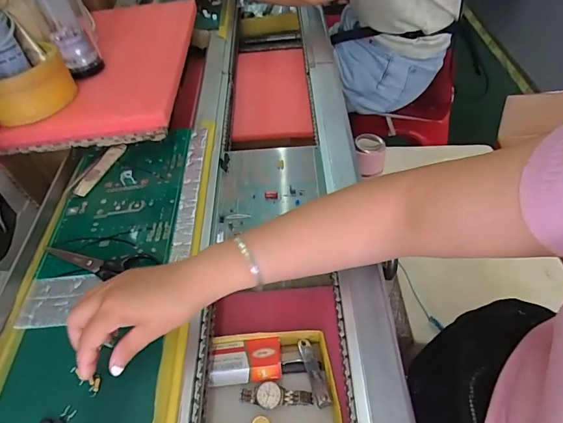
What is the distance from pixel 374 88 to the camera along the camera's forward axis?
1.004m

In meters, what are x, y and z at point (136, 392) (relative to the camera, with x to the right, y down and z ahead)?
(-0.133, 0.166, 0.365)

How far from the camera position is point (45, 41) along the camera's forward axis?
0.579 meters

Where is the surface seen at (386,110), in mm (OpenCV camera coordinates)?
(283, -271, 1071)

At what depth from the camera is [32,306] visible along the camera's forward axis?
430mm

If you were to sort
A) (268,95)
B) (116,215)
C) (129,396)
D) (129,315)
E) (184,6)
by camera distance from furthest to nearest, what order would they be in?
(268,95) > (184,6) > (116,215) > (129,396) > (129,315)

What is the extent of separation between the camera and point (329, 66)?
27.79 inches

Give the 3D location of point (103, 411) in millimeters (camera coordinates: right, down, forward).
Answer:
(-160, 179, 355)

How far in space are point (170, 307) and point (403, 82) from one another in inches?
34.31

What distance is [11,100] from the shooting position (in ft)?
1.710

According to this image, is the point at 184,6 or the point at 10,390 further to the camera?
the point at 184,6

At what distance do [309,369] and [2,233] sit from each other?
1.422 ft

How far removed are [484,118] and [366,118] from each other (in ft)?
2.385

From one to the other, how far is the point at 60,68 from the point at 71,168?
0.145m

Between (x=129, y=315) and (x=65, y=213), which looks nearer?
(x=129, y=315)

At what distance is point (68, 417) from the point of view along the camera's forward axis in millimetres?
353

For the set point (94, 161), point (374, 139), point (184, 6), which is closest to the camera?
point (94, 161)

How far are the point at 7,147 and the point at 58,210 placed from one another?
0.403 feet

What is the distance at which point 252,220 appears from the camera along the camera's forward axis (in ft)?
1.647

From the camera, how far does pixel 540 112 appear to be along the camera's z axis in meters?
1.087

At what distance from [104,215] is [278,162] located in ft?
0.792

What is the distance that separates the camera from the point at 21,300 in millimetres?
436

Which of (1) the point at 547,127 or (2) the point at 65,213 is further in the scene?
(1) the point at 547,127
